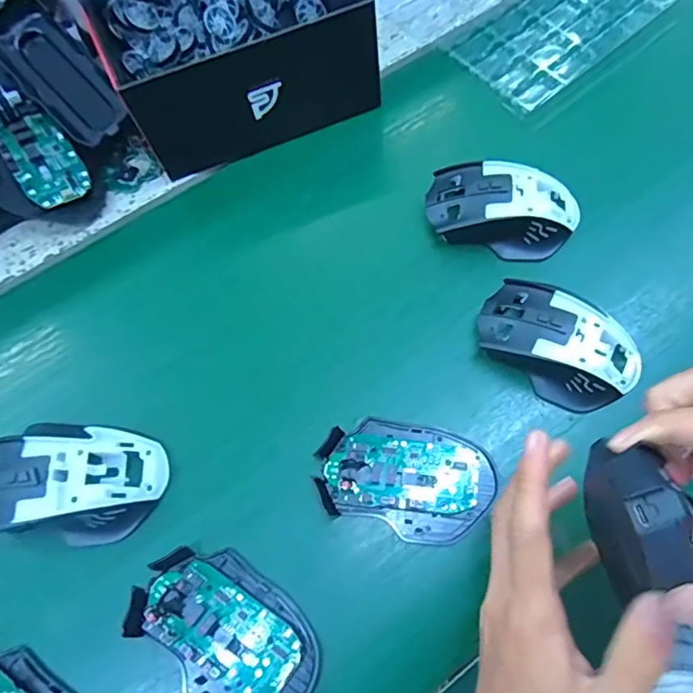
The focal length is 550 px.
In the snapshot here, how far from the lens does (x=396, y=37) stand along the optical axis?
518 millimetres

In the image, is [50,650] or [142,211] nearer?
[50,650]

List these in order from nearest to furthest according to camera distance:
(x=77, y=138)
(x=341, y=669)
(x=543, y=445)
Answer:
(x=543, y=445), (x=341, y=669), (x=77, y=138)

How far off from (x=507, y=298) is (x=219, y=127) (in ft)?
0.816

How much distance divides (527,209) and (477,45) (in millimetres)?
190

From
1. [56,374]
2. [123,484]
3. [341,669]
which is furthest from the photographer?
[56,374]

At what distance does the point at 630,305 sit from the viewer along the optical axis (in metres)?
0.395

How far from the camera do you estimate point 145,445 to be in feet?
1.237

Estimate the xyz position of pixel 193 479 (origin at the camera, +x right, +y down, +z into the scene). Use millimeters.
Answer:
(-98, 90, 377)

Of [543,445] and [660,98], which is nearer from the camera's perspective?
[543,445]

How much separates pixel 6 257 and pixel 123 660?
303 mm

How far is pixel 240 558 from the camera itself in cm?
35.0

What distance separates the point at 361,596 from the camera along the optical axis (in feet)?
1.095

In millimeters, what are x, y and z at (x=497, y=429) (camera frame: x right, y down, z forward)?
(105, 58, 367)

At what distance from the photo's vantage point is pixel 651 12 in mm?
493

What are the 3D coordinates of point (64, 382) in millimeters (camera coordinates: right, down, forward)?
(-192, 28, 417)

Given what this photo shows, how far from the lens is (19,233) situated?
0.469m

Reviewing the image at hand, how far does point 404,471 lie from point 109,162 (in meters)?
0.340

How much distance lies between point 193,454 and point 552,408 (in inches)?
9.70

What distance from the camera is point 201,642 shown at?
32.6cm

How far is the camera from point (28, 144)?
0.465 metres

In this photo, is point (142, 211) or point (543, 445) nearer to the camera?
point (543, 445)

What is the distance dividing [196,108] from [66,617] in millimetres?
346
